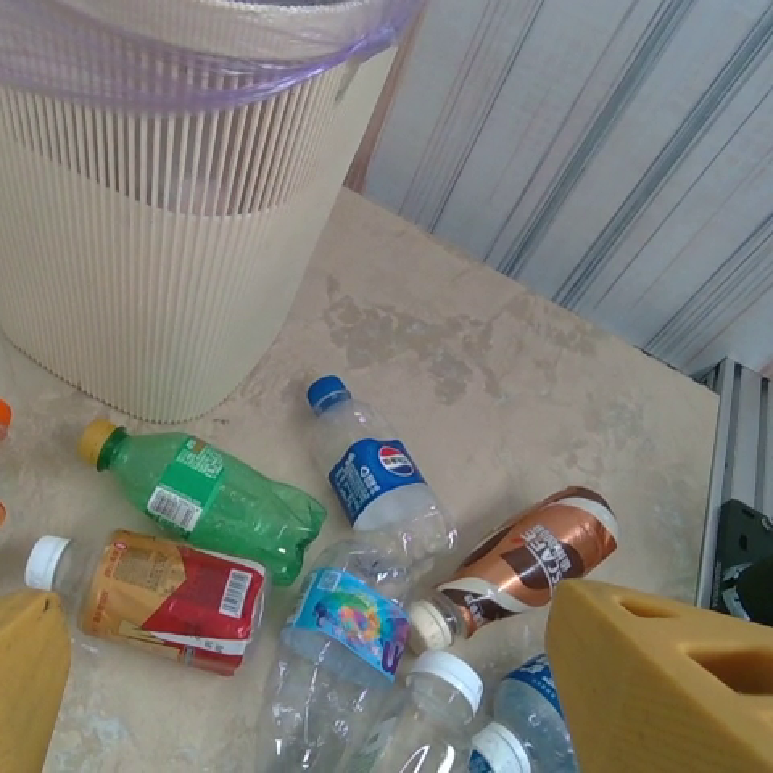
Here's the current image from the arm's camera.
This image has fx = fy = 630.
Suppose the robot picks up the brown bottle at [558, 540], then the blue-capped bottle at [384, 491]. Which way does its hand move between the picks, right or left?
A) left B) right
A
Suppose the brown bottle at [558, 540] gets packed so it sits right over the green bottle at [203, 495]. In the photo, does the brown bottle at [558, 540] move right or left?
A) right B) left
B
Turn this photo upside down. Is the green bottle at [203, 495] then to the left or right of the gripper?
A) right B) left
A
